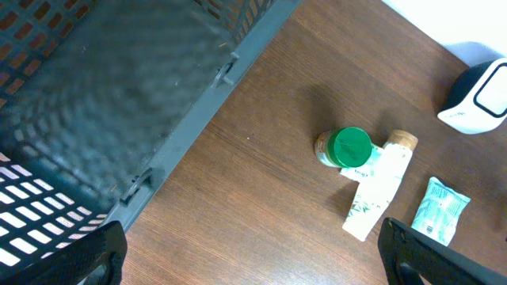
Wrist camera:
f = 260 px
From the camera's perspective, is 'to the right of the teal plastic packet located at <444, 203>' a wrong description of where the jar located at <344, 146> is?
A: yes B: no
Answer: A: yes
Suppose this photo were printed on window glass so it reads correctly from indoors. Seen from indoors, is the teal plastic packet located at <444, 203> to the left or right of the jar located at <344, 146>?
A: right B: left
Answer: A: right
